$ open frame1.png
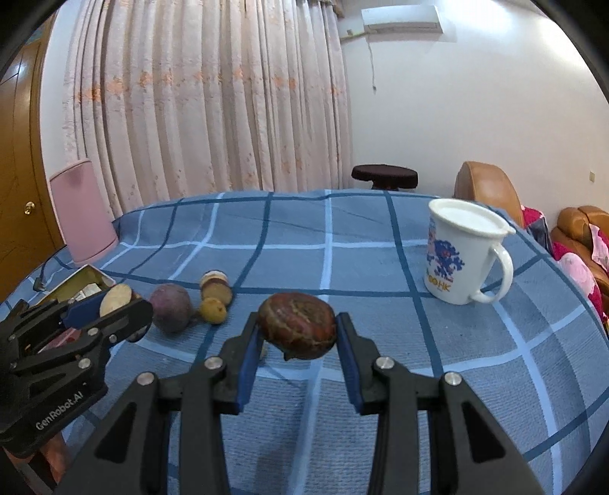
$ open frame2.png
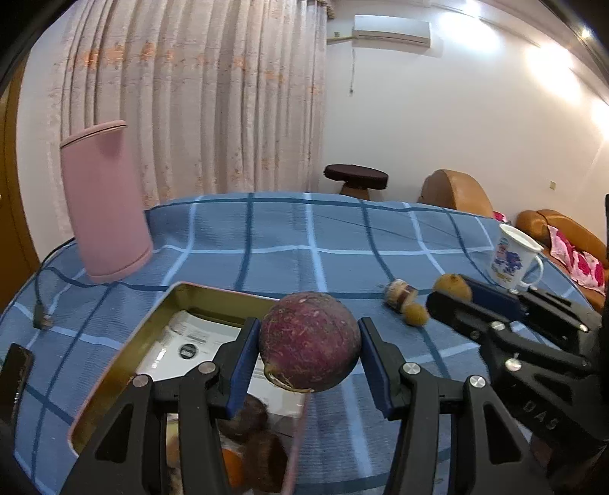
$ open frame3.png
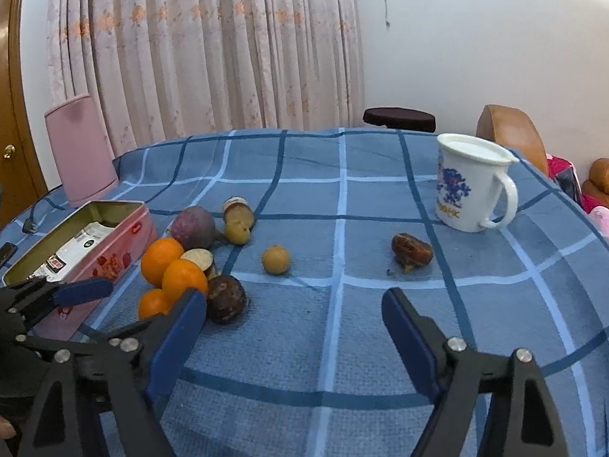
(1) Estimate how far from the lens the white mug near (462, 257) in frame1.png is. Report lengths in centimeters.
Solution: 18
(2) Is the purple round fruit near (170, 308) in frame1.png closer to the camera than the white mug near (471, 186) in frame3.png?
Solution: yes
